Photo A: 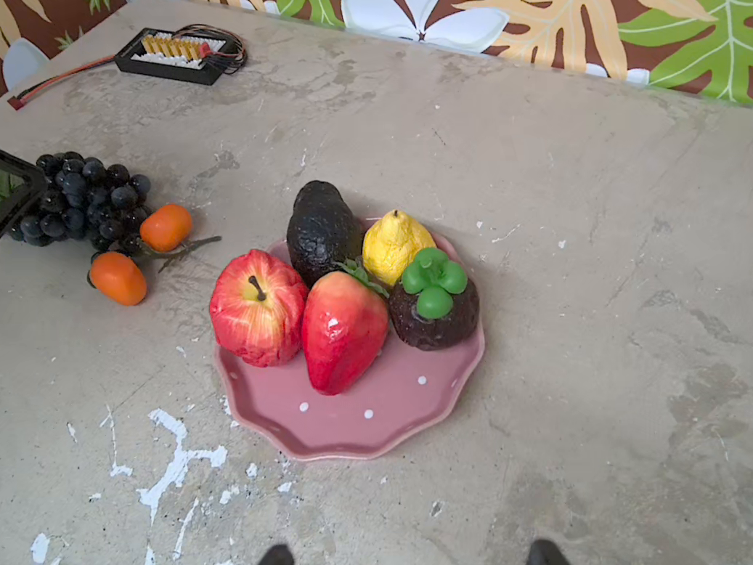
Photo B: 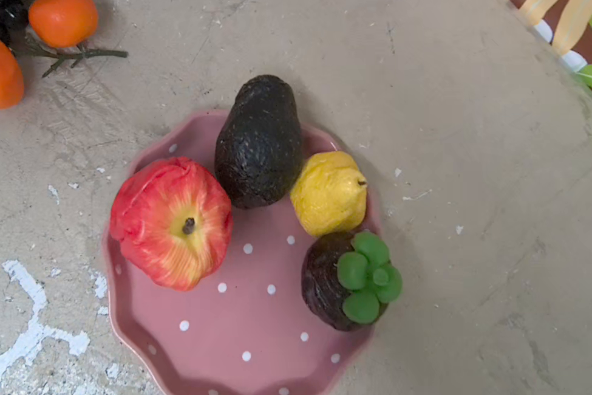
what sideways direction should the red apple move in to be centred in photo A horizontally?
right
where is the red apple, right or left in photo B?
left
